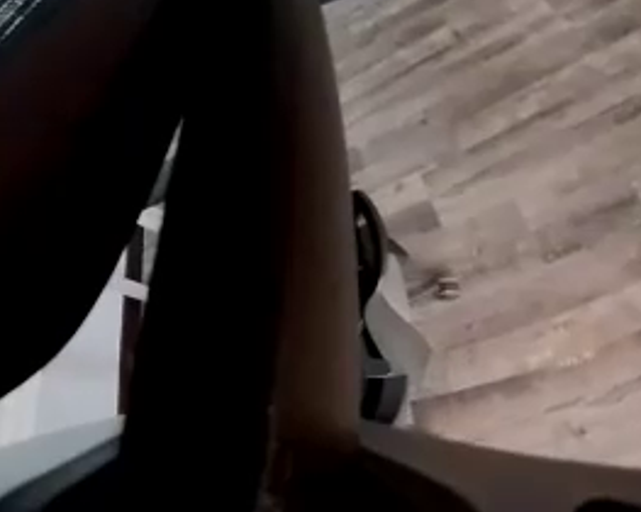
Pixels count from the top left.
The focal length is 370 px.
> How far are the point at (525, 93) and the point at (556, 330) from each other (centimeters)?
64.6
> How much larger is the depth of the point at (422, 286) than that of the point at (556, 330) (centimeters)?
18.2
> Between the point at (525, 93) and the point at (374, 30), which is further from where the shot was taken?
point at (374, 30)
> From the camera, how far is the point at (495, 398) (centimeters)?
83.6
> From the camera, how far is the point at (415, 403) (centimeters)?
92.0
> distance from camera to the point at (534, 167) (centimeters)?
93.8
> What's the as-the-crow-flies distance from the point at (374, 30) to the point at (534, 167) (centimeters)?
83.1
